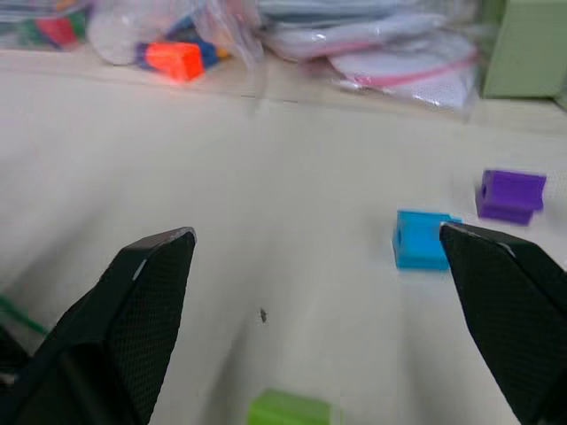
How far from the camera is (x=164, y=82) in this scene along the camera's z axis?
0.45 meters

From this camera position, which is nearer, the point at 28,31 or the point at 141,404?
the point at 141,404

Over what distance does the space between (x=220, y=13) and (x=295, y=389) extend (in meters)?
0.40

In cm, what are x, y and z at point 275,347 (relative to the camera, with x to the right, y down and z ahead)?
(-0.4, 6.7, 16.9)

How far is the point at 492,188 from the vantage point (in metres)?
0.22

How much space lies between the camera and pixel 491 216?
0.23 m

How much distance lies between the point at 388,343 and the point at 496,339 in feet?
0.30

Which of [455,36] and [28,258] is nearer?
[28,258]

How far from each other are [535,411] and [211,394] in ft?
0.42

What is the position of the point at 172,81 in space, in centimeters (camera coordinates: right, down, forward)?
(-14.4, -16.6, 44.9)

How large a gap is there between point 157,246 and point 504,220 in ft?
0.75

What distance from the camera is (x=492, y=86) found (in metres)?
0.35

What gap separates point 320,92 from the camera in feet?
1.31

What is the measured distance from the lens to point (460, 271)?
0.09 m

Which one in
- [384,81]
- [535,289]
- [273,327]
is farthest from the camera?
[384,81]

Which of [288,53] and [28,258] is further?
[288,53]

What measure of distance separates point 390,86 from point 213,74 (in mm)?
219

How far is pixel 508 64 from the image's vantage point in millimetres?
339

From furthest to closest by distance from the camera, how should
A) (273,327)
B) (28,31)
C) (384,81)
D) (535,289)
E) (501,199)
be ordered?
1. (28,31)
2. (384,81)
3. (501,199)
4. (273,327)
5. (535,289)

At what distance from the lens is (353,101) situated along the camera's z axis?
0.38 metres

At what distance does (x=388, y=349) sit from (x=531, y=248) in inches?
4.04

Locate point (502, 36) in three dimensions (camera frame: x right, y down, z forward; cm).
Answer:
(20.7, -16.3, 32.4)

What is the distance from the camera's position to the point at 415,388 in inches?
5.50
